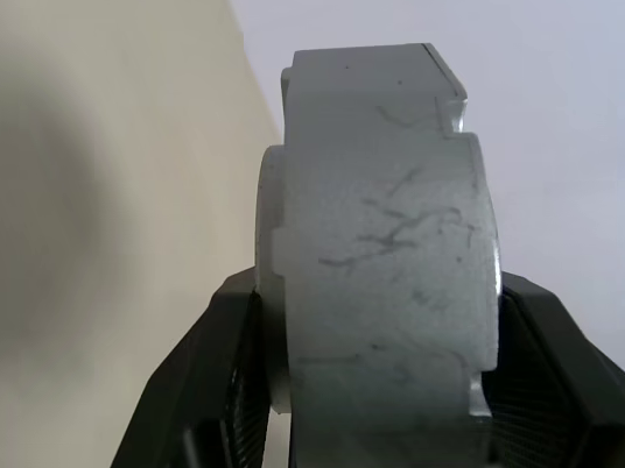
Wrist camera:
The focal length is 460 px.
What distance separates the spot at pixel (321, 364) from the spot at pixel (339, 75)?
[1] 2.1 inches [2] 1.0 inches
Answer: 1
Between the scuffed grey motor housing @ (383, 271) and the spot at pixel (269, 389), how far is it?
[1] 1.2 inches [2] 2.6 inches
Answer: 1
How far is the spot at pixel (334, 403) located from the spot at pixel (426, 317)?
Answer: 0.7 inches
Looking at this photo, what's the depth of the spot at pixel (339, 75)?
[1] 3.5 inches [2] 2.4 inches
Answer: 1
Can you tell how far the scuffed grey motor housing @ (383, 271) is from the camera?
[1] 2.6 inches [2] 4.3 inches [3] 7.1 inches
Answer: 1
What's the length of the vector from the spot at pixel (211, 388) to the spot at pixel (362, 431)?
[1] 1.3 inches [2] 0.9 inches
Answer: 2
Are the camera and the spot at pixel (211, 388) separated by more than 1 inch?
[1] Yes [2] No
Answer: 1
